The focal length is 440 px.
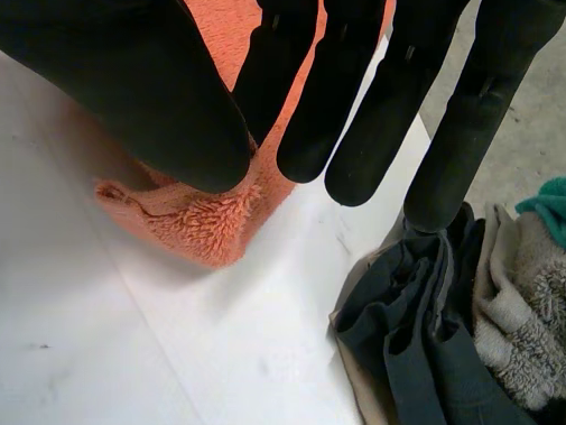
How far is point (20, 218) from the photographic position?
131mm

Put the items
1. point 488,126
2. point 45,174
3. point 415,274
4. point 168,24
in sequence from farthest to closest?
point 415,274 > point 45,174 > point 488,126 > point 168,24

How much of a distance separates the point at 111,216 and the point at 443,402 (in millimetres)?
173

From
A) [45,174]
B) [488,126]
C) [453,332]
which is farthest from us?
[453,332]

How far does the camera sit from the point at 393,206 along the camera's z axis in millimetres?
389

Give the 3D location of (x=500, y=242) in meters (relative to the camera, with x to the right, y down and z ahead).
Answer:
(0.141, 0.020, 0.282)

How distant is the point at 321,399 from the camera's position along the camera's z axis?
0.216 m

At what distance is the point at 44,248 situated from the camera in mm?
133

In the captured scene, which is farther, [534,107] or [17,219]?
[534,107]

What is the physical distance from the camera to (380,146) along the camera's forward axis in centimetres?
12.4

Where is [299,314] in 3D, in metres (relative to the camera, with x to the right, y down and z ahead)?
(0.009, 0.052, 0.225)

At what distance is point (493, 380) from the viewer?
21.2 cm

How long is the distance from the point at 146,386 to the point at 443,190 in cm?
11.2

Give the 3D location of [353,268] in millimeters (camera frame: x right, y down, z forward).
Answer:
(46, 37, 287)

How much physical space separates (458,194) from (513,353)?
0.136 meters

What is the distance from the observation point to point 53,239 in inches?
5.36

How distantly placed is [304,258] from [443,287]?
8.1 cm

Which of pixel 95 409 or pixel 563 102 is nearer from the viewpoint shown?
pixel 95 409

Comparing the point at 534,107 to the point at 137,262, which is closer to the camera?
the point at 137,262

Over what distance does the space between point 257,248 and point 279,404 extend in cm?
7.1

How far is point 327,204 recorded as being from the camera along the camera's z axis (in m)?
0.287

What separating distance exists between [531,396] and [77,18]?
246 mm

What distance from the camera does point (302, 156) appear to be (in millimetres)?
131
